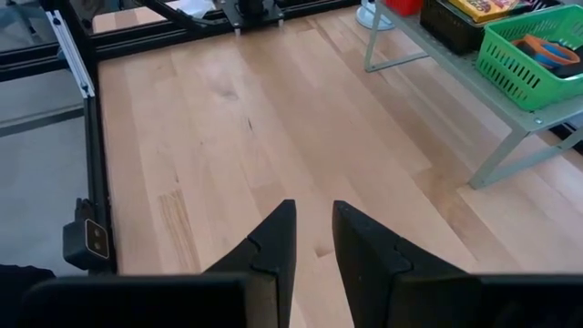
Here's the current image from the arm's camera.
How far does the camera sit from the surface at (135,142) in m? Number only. 0.487
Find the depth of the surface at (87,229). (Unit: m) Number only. 0.344
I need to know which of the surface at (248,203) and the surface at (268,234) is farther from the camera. surface at (248,203)
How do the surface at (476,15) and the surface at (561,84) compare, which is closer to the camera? surface at (561,84)
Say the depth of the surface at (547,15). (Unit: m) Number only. 0.374
